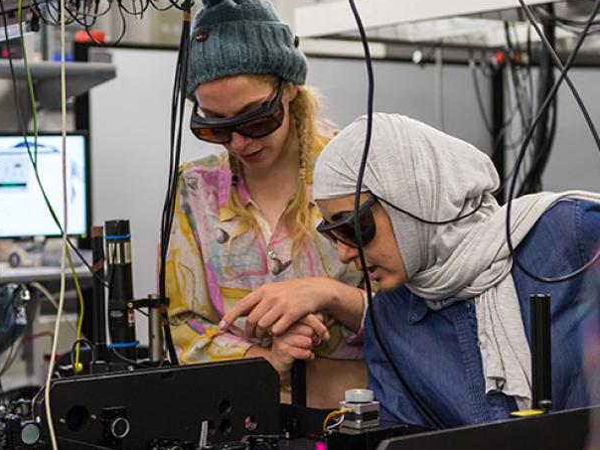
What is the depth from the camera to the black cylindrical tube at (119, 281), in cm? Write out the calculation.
Opposite edges: (115, 219), (123, 358)
True span parallel to the image plane ≈ 19.9 cm
Span in pixels = √((123 - 115)² + (358 - 219)²) = 139 px
Focal length ≈ 1100 px
Distance from the camera = focal length · true span / span in pixels = 1100 · 19.9 / 139 = 157.5 cm
